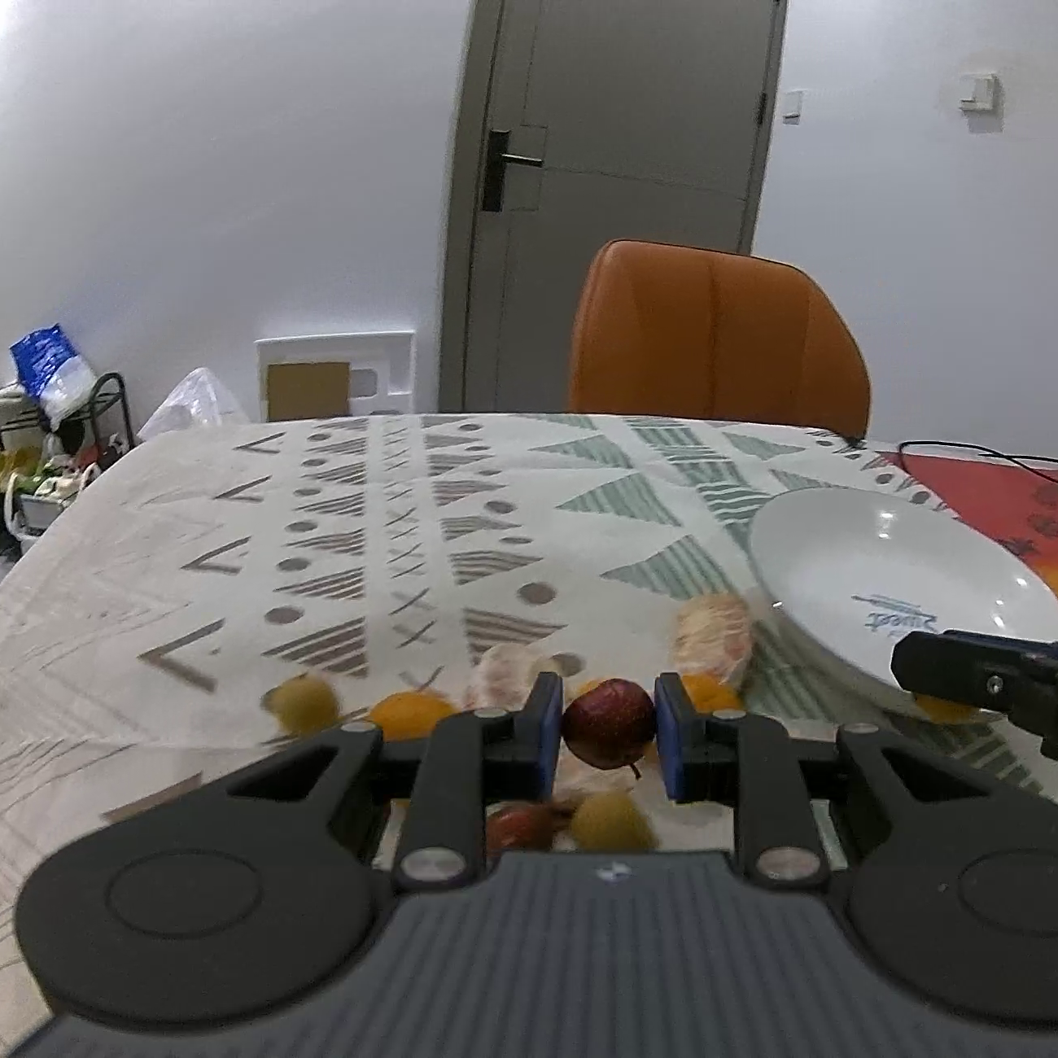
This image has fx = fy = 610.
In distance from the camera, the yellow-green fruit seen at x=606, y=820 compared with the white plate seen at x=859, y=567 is closer.
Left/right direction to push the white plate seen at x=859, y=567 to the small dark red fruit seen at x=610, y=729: left.
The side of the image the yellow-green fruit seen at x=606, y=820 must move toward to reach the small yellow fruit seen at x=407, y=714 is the left.
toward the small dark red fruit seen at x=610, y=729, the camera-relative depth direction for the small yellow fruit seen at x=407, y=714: closer
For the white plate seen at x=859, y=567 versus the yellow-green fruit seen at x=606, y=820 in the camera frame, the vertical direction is up.
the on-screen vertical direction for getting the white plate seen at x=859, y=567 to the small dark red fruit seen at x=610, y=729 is down
